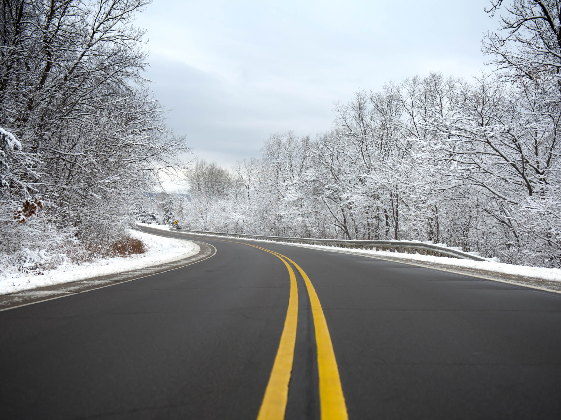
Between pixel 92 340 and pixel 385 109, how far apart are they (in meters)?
27.4

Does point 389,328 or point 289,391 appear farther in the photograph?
point 389,328

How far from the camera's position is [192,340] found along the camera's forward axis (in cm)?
324

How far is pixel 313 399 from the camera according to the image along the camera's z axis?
6.61 feet

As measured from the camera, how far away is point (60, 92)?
11015 mm

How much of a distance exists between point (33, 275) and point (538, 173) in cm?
1773

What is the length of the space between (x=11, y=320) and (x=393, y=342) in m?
4.50

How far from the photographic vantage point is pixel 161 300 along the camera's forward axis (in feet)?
17.4

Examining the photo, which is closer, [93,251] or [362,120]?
[93,251]

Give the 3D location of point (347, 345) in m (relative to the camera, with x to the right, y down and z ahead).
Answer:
(0.62, 1.25, 3.00)

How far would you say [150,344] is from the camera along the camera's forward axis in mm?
3160

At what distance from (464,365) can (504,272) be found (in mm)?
6913

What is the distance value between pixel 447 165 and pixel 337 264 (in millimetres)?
7442

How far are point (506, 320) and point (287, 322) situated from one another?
2.57 m

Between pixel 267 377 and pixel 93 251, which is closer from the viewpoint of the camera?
pixel 267 377

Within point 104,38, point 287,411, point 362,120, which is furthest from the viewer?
point 362,120

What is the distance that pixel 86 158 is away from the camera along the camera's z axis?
1228 centimetres

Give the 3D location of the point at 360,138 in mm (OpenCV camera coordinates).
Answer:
(6806, -6123, 27838)

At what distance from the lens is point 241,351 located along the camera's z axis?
2887mm

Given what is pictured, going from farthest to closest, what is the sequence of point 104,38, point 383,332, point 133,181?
point 133,181, point 104,38, point 383,332

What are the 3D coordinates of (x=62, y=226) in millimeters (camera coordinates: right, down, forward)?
(-8875, 657, 13516)

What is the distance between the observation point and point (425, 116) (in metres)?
14.4

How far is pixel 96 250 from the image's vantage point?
13480 millimetres
